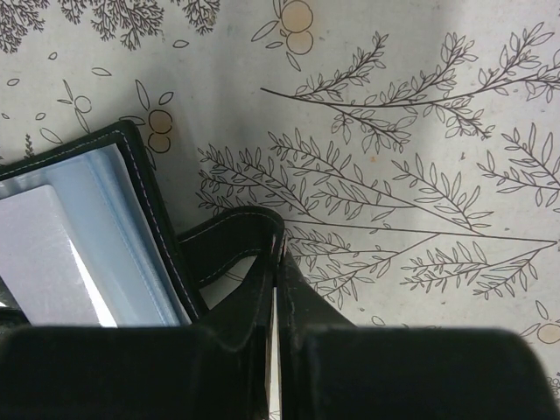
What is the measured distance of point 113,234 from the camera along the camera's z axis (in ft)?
0.461

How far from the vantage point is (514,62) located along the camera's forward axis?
117mm

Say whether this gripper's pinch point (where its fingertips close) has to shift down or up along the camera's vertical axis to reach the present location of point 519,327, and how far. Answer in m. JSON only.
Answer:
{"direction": "down", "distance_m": 0.026}

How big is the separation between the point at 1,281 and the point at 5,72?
0.082 meters

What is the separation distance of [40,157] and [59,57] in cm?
4.1

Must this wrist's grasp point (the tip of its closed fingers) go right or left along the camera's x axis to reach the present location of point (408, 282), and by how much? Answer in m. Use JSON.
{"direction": "right", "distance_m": 0.052}

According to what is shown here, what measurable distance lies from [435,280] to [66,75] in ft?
0.523

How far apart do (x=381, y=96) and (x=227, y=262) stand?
0.085 metres

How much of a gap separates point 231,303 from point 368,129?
7.6cm

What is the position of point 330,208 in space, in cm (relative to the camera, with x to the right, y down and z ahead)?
(1.9, 0.0, 14.2)

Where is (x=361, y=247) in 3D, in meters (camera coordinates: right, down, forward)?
(0.031, 0.014, 0.145)

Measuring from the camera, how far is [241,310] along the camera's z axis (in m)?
0.088

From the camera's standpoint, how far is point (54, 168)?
13.7 centimetres

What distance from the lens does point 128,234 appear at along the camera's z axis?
0.140m

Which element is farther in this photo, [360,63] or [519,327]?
[519,327]

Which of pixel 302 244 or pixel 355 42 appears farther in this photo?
pixel 302 244

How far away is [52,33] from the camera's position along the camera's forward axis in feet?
0.446

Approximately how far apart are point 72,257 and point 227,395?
0.414 ft

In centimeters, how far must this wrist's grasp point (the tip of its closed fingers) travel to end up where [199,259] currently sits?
3.1

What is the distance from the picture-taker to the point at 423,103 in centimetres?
12.5

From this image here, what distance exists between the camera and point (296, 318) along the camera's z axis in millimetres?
82

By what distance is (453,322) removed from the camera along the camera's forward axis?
0.149m

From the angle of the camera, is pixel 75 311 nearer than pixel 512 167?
No

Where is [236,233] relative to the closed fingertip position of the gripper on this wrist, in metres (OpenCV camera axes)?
(-0.015, -0.011, 0.001)

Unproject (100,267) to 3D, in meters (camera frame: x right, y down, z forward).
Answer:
(-0.070, 0.022, 0.147)
